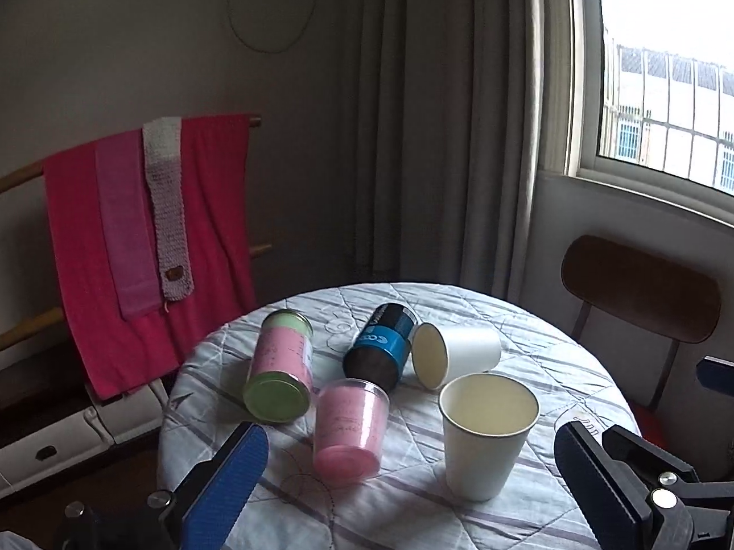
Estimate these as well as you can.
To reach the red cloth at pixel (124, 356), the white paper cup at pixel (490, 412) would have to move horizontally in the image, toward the left.
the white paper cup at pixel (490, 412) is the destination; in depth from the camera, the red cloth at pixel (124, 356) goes closer
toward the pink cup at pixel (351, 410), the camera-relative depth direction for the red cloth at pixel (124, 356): closer
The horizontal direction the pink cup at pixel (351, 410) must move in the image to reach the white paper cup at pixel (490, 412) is right.
